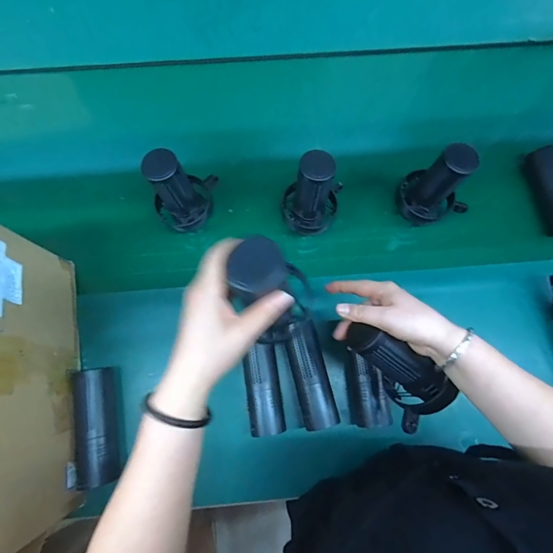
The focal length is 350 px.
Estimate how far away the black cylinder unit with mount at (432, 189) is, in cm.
56.5
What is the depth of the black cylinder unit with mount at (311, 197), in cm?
58.5
